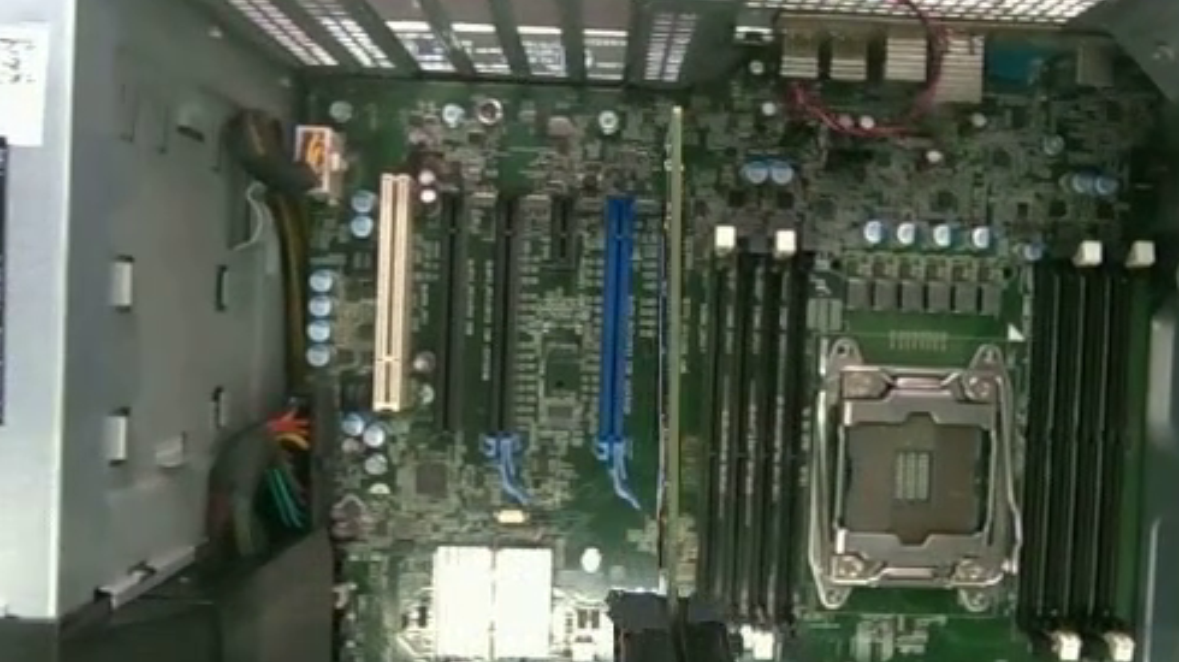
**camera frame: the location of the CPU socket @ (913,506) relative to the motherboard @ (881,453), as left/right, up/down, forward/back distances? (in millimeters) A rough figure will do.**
12 to the right; 20 down; 1 forward

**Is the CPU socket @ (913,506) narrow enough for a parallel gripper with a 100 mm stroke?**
yes

